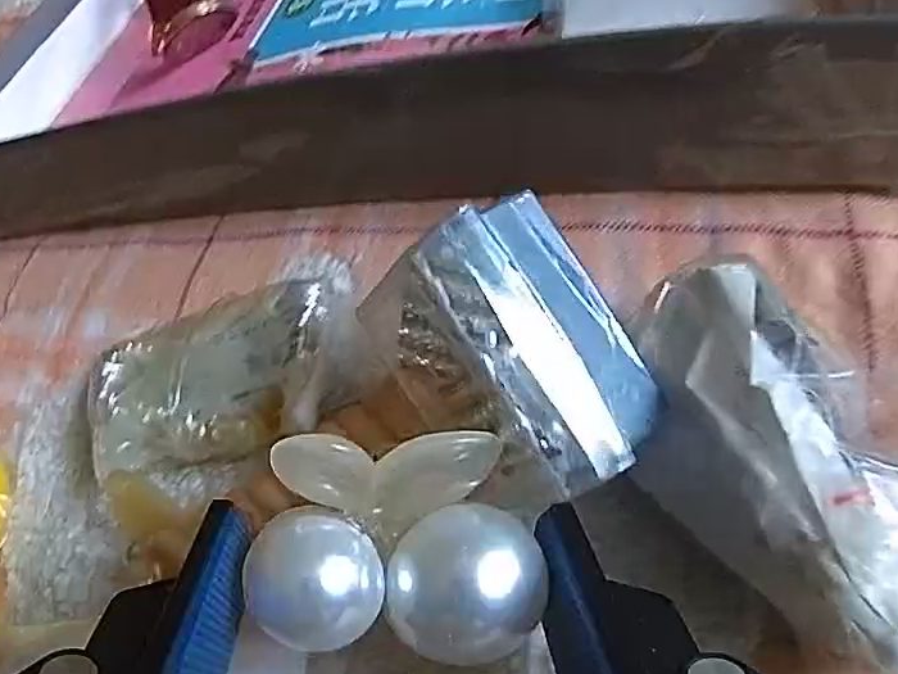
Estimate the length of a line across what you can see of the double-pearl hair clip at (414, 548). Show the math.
Real size: about 4.1 cm
Edges: (250, 548), (538, 548)
Size in the image = 538 - 250 = 288 px
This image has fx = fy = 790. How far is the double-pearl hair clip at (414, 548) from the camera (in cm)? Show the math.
Distance from the camera = focal length * real size / size in the image = 790 * 4.1 / 288 = 11.2 cm
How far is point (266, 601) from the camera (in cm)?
10.5
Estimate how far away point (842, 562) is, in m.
0.085
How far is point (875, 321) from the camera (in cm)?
12.3
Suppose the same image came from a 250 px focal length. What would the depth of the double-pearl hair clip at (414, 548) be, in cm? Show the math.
Distance from the camera = focal length * real size / size in the image = 250 * 4.1 / 288 = 3.6 cm
